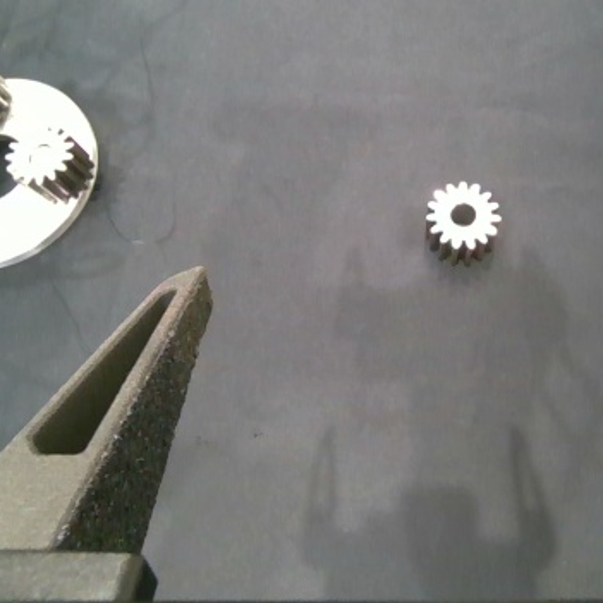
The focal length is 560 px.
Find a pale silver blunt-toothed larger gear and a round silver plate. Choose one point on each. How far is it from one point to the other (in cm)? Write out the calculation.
Pale silver blunt-toothed larger gear: pixel (462, 217), depth ≈ 32.8 cm
Round silver plate: pixel (9, 229), depth ≈ 35.3 cm
Offset across the image ≈ 28.4 cm
Depth offset = 35.3 − 32.8 = 2.5 cm
Total distance = √(offset across the image² + depth offset²) = √(28.4² + 2.5²) = 28.5 cm
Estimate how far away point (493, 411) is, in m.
0.314
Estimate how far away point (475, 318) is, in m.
0.329
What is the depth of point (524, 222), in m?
0.344
